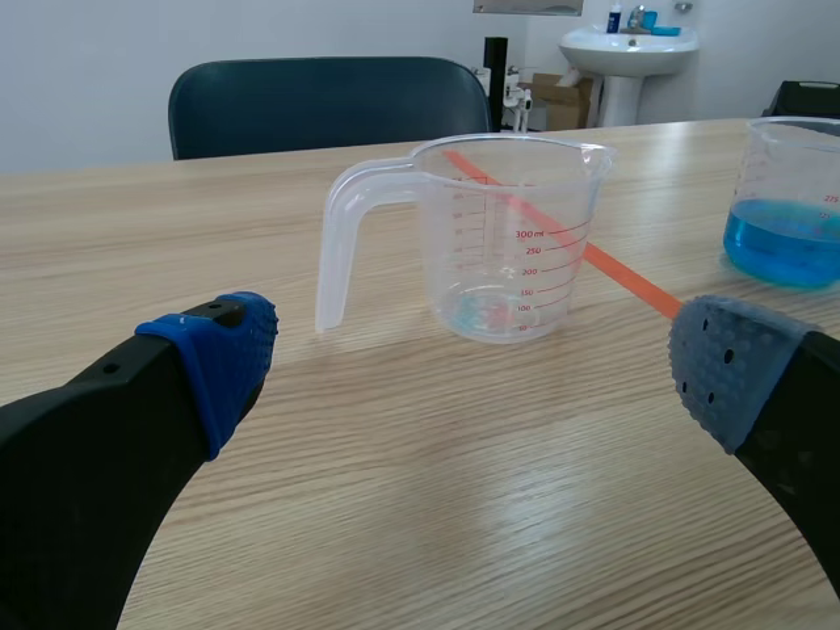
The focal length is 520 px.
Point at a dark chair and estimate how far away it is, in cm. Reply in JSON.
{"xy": [328, 100], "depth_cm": 69.5}
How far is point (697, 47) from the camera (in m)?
2.047
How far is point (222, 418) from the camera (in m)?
0.098
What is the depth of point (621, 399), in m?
0.234
